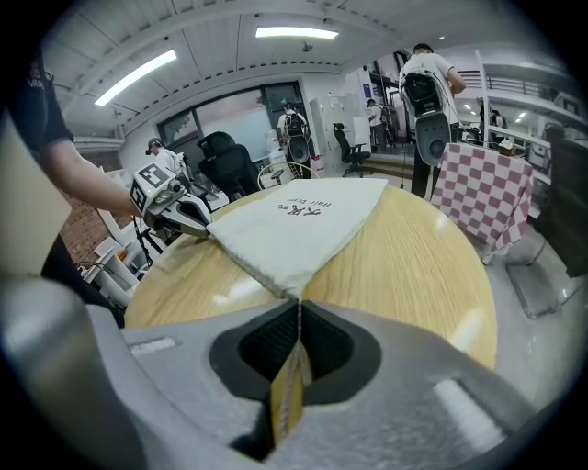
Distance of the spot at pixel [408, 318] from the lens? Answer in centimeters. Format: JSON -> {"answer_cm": 7.6}
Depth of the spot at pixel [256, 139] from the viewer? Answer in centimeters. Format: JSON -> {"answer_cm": 310.7}
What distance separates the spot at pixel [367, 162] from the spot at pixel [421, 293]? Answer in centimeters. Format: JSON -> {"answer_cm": 371.5}
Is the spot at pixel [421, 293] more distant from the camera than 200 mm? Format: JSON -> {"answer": false}
